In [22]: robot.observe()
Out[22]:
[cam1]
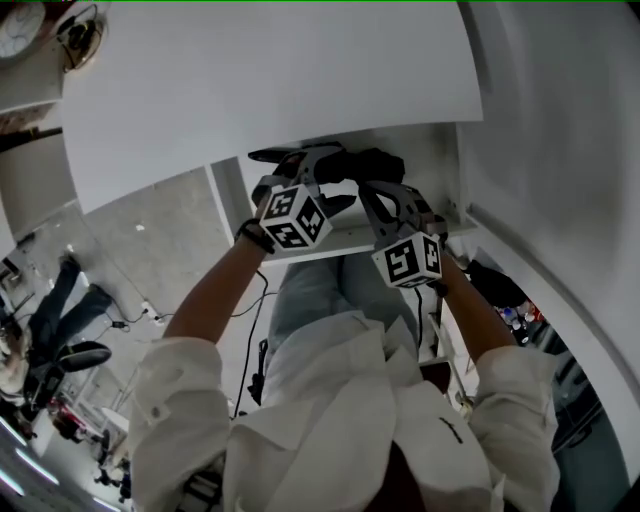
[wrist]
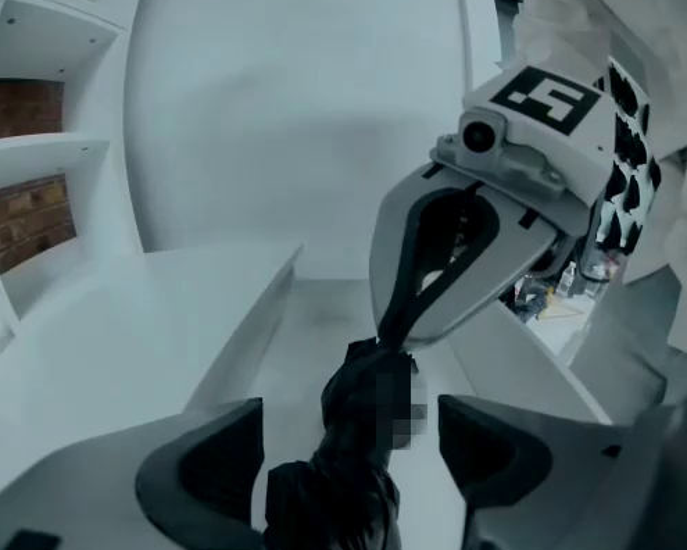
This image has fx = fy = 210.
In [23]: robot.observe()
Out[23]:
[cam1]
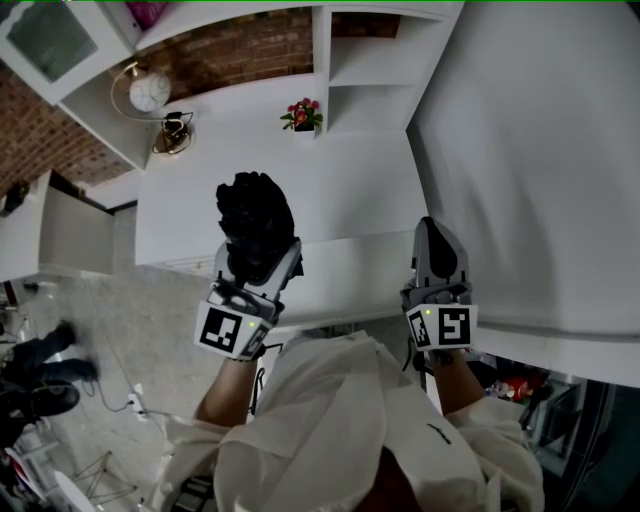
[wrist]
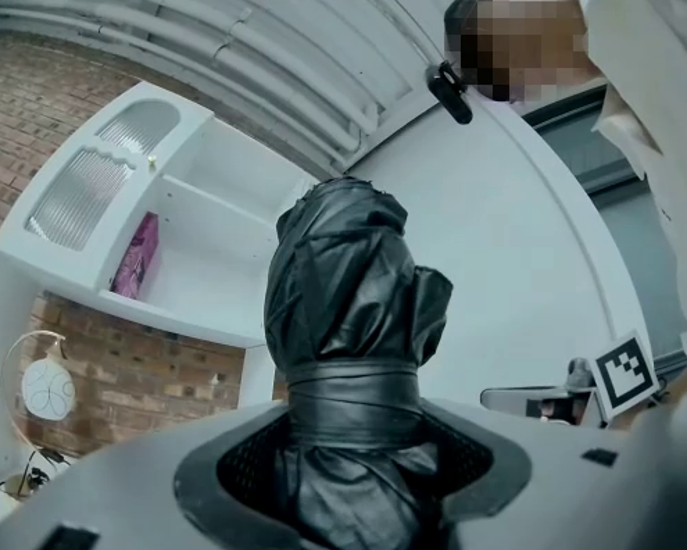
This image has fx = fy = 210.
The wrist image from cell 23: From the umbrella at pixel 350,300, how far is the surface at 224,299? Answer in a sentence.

They're about 0.763 metres apart.

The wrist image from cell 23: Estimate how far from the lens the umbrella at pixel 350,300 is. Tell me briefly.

0.086 metres, roughly.

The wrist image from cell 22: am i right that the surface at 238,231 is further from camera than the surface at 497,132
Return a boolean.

True

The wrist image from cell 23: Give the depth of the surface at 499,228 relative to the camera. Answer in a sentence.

It's about 0.661 metres away.

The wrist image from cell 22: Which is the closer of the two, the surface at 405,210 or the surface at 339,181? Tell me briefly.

The surface at 405,210, it seems.

